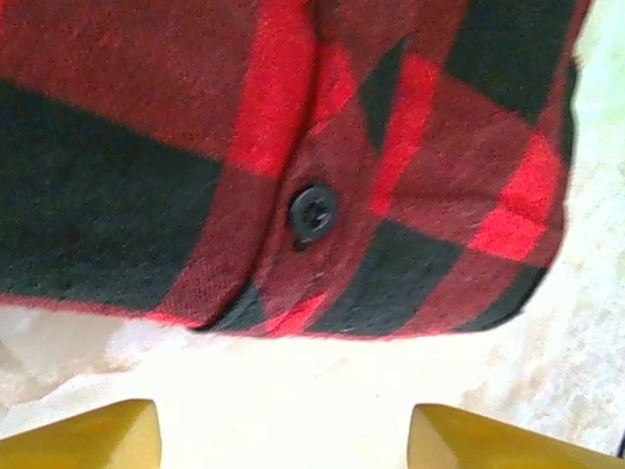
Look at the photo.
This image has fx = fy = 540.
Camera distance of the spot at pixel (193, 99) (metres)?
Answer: 0.094 metres.
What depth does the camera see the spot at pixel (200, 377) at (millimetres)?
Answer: 174 millimetres.
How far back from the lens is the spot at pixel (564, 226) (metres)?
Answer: 0.201 metres.
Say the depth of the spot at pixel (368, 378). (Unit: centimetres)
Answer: 24.0 centimetres.
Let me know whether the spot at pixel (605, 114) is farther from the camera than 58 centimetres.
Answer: No.
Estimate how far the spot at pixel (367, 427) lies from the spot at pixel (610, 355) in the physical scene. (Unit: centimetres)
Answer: 32.5 centimetres.
